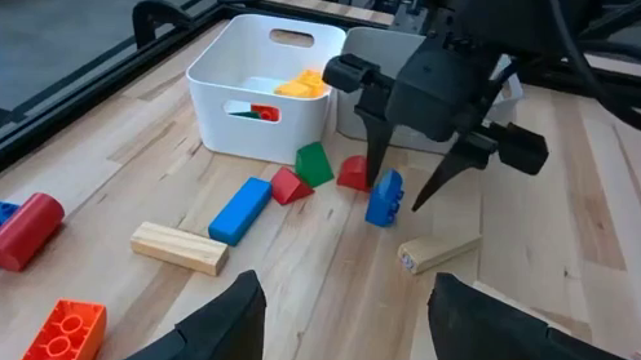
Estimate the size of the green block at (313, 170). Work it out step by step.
Actual span ≈ 3.9 cm
Edges: (304, 148), (319, 183)
Span in pixels = √((319 - 304)² + (183 - 148)²) = 38 px
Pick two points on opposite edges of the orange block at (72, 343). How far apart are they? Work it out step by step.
Actual span ≈ 3.8 cm
Edges: (40, 329), (94, 353)
Span in pixels = √((94 - 40)² + (353 - 329)²) = 59 px
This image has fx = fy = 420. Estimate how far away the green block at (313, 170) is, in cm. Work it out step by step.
Distance from the camera = focal length × actual span / span in pixels = 420 × 3.9 / 38 = 43.1 cm
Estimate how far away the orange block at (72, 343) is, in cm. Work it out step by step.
Distance from the camera = focal length × actual span / span in pixels = 420 × 3.8 / 59 = 27.1 cm
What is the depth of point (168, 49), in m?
0.60
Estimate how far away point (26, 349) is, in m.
0.28
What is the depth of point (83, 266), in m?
0.33
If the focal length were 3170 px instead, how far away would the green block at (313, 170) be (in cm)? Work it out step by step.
Distance from the camera = focal length × actual span / span in pixels = 3170 × 3.9 / 38 = 325.3 cm
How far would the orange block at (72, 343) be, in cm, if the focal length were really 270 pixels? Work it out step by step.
Distance from the camera = focal length × actual span / span in pixels = 270 × 3.8 / 59 = 17.4 cm
